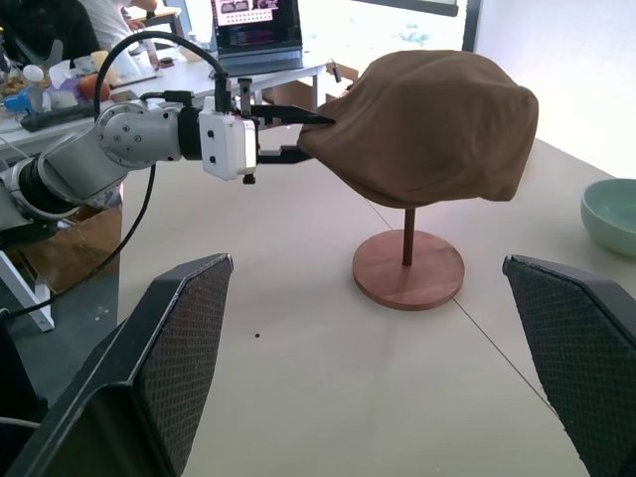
Q: Give me the range from the camera to the spot at pixel (135, 449). Report lengths in cm. Just the number.
A: 6.1
Q: For this image, determine the depth of the spot at pixel (577, 249). Report lengths in cm. Just the number.
A: 49.4
Q: How far does the camera sit from the spot at pixel (231, 147), in cm? Just the number.
A: 31.7
Q: which one closer to camera, the spot at pixel (414, 423) or the spot at pixel (153, 395)?
A: spot at pixel (153, 395)
Q: Along the viewing direction, how far away is the spot at pixel (483, 84), in cm? Just the number.
A: 32.0
Q: What's the depth to the spot at pixel (57, 110), in cm? Just the number.
A: 115.2
Q: How much is the distance from the spot at pixel (57, 110) to the spot at pixel (483, 84), in cm? Just the number.
A: 125.2
